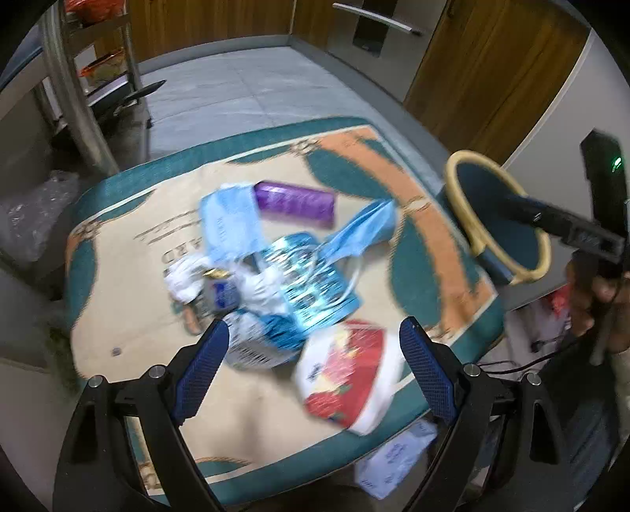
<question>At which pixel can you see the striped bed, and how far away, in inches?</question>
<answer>I can't tell, because I don't see any striped bed.</answer>
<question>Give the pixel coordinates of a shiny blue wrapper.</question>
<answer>(311, 284)</answer>
